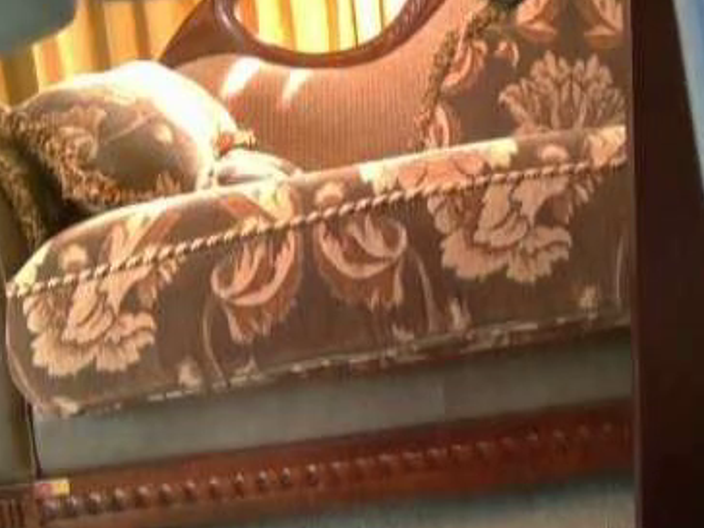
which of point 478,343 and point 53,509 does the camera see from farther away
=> point 53,509
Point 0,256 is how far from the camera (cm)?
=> 103.9 cm
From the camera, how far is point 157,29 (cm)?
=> 270.5 cm
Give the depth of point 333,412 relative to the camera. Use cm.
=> 100.8 cm
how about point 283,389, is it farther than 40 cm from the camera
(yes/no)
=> yes
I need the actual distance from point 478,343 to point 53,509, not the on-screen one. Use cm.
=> 72.5 cm
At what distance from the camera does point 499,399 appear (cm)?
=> 97.7 cm
